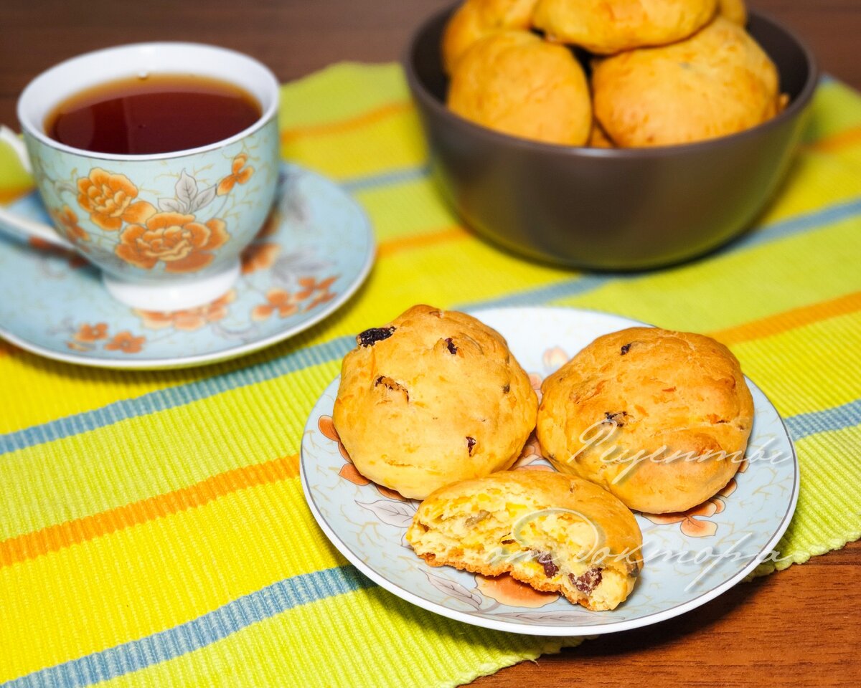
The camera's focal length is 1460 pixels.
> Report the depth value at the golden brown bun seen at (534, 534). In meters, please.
It's 0.436 m away.
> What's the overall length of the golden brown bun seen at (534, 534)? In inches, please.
Around 2.7 in long.
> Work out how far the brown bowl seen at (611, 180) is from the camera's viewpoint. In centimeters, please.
Somewhere near 56.3 cm.
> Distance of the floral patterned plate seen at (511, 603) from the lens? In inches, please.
17.0 in, roughly.
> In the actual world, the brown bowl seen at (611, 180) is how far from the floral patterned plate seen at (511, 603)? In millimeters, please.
approx 197 mm
